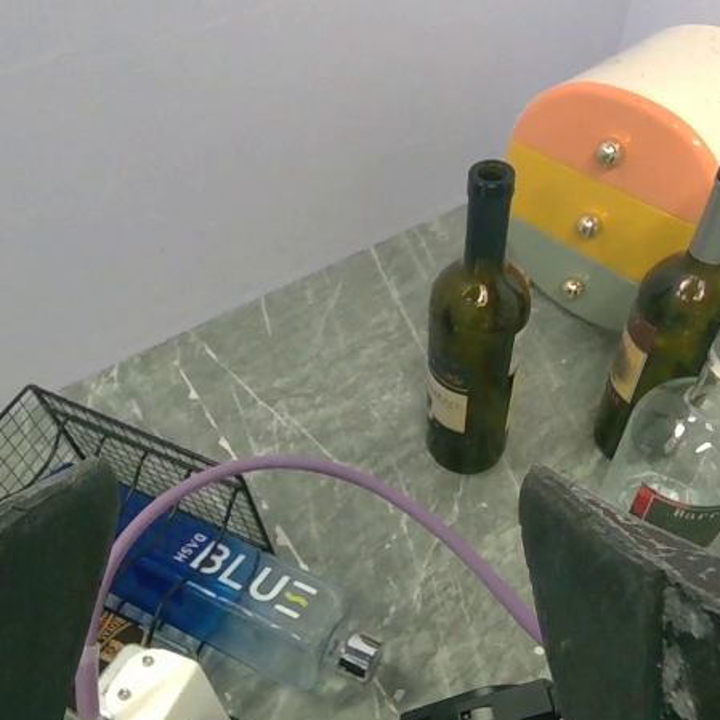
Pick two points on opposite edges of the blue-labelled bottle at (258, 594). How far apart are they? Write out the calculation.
True size ≈ 8.2 cm
Edge pixels: (229, 654), (277, 558)
Size in pixels = √((277 - 229)² + (654 - 558)²) = 107 px
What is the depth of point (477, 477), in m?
0.631
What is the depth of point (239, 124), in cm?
66.0
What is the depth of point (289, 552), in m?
0.595
